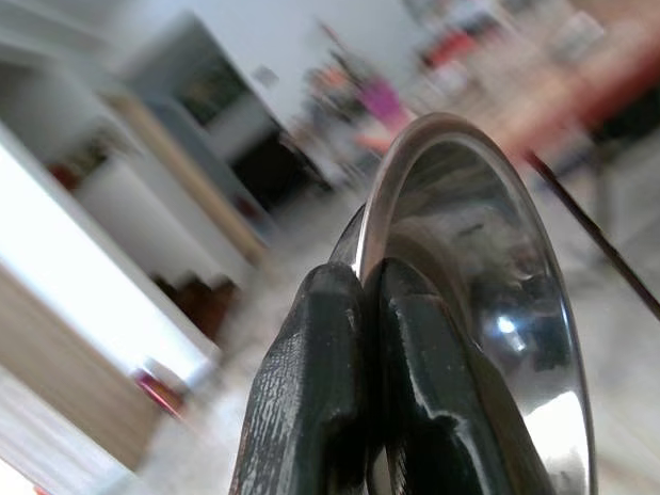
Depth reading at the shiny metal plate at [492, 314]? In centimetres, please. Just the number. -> 20.2
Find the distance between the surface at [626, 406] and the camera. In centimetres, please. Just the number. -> 82.7
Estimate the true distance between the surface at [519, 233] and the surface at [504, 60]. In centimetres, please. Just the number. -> 87.7
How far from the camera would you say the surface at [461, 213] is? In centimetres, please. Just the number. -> 18.7
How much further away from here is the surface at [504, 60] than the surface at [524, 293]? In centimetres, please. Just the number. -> 72.0
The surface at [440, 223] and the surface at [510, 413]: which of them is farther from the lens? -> surface at [440, 223]
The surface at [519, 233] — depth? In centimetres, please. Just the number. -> 19.4
